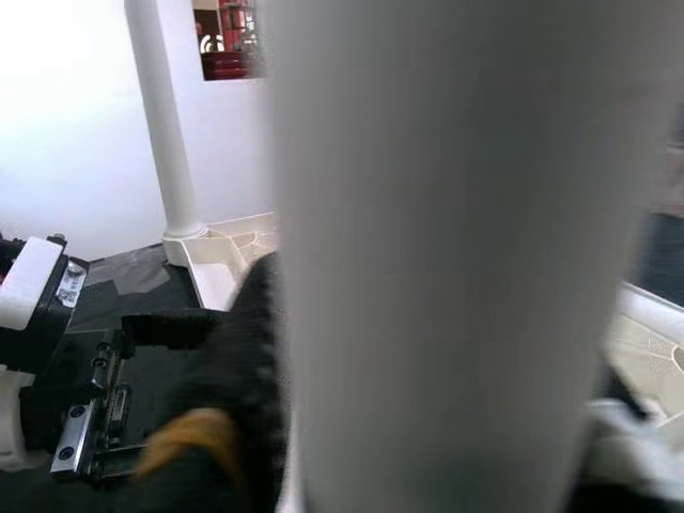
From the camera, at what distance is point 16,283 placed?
14.9 centimetres

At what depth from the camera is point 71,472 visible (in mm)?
173

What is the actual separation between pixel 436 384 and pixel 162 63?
0.524 meters

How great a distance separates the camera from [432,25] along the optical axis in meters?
0.047

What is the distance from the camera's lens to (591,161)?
5.0cm

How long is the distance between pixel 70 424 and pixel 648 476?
0.207 metres

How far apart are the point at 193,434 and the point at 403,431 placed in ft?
0.102

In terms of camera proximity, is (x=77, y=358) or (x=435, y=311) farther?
(x=77, y=358)

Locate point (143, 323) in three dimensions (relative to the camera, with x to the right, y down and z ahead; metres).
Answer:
(-0.101, 0.037, 0.217)

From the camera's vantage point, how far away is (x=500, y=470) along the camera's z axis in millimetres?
69

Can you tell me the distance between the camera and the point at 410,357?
6.1 cm

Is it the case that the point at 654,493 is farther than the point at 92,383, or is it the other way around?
the point at 92,383

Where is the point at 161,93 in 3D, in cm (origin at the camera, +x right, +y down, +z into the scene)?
(-20.4, -17.5, 48.4)

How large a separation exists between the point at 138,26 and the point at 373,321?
0.529 metres

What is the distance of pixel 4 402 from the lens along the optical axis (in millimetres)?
172

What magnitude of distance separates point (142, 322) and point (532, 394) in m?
0.202

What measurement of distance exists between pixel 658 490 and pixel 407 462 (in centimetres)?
3.6

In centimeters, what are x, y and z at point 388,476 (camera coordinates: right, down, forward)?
(0.7, 3.7, 7.0)

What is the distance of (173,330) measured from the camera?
0.716 ft

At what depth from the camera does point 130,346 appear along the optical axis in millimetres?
219
